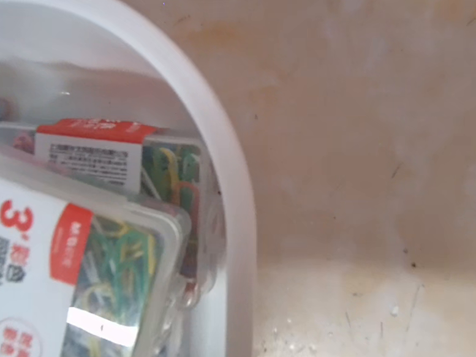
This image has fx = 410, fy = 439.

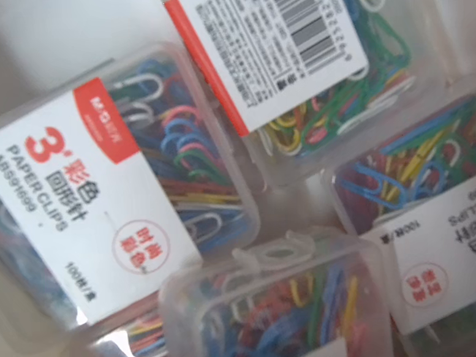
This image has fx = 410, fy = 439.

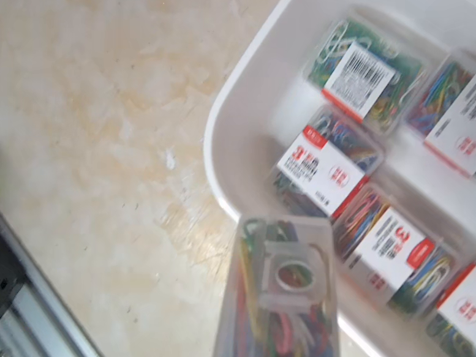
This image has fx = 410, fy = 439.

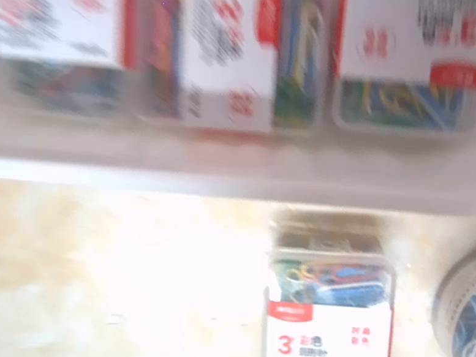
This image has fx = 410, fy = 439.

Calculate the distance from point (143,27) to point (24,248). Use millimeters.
Straight line: 118 mm.
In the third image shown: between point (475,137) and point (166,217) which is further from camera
point (166,217)
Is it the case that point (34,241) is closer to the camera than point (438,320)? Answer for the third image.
no
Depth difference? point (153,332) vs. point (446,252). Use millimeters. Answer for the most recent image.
27 mm more distance.
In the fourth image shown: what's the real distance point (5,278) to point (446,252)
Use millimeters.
~209 mm
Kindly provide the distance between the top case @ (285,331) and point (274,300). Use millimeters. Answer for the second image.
I get 7 mm.
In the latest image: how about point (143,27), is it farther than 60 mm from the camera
yes
